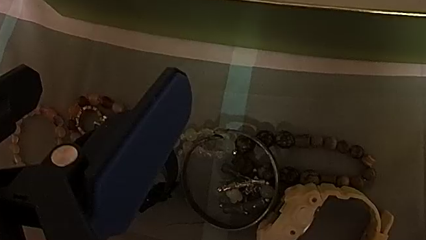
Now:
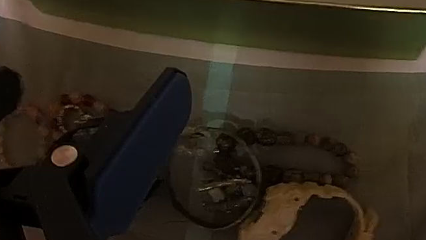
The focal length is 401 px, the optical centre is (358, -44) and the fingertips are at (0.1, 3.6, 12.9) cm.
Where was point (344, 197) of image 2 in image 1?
[361, 198]
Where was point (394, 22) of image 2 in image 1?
[410, 26]
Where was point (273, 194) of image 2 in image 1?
[291, 195]
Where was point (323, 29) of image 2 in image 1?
[340, 33]
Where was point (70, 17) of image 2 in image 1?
[89, 19]
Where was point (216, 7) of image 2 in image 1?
[235, 11]
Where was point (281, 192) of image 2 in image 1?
[299, 193]
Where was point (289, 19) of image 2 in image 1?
[307, 23]
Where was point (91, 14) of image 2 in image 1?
[109, 17]
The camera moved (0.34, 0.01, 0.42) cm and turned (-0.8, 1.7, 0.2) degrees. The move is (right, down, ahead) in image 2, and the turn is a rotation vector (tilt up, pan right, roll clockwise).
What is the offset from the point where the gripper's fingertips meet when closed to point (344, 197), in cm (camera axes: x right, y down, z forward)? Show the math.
Same point in image 1: (361, 198)
Lens distortion: too large to triangulate
Estimated depth ≈ 17.5 cm
Right of the camera ≈ -0.7 cm
Down from the camera ≈ 12.1 cm
From the fingertips = (right, down, depth) - fingertips = (-0.7, 12.1, 17.5) - (0.1, 3.6, 12.9) = (-0.8, 8.5, 4.6) cm
Between the fingers? no
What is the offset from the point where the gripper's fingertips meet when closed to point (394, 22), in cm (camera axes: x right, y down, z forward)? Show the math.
Same point in image 1: (410, 26)
Lens distortion: small
Corrected for the turn = (410, 26) rotated by (0.8, -1.7, -0.2) degrees = (398, 20)
Shift in x = 398 - 394 = 4 px, too small to triangulate
Estimated depth ≈ 19.2 cm
Right of the camera = (x - centre x) · depth / focal length = (394 - 358) · 19.2 / 401 = 1.7 cm
Down from the camera = (y - centre y) · depth / focal length = (22 - (-44)) · 19.2 / 401 = 3.2 cm
From the fingertips = (right, down, depth) - fingertips = (1.7, 3.2, 19.2) - (0.1, 3.6, 12.9) = (1.6, -0.4, 6.3) cm
Between the fingers? no
